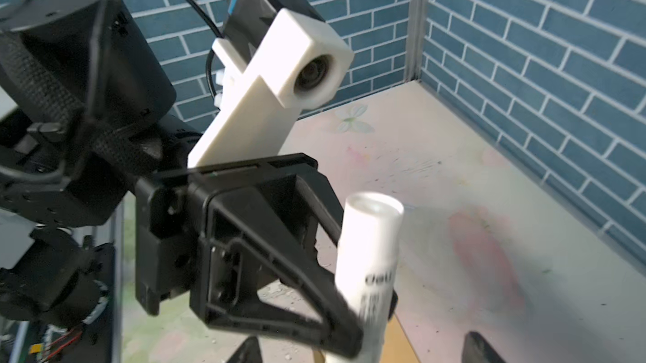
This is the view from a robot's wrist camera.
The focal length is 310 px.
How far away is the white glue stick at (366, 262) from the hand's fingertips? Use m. Estimated at 0.030 m.
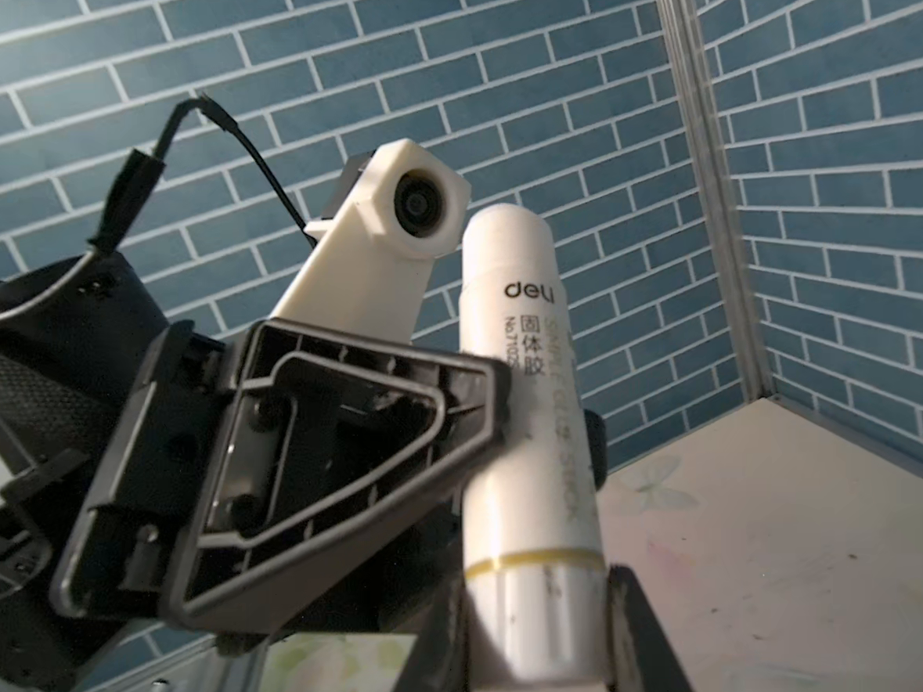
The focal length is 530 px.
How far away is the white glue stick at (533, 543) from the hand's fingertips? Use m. Estimated at 0.014 m.
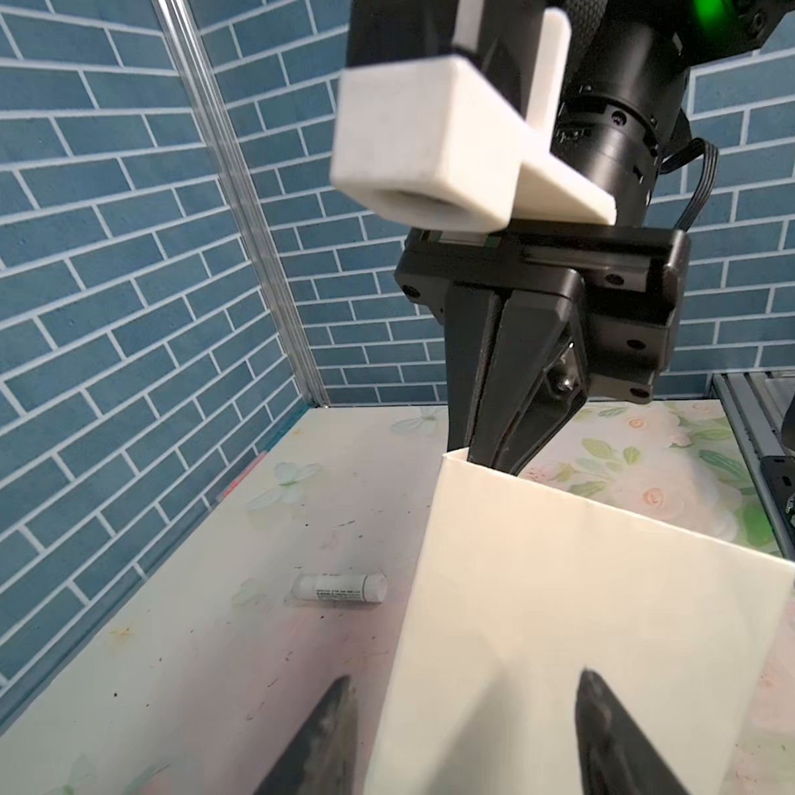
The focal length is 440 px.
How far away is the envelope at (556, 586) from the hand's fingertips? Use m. Estimated at 0.040 m.
